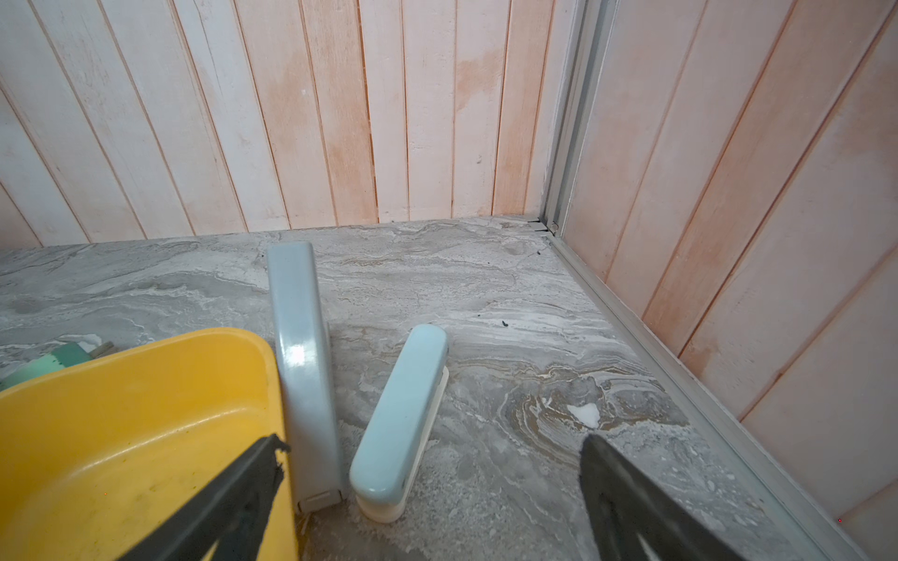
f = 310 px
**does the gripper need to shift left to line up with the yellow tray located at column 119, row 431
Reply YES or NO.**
YES.

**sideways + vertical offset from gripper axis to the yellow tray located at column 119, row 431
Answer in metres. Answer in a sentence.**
Shift 0.204 metres left and 0.085 metres down.

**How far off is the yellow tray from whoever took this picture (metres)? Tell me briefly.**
0.202 metres from the camera.

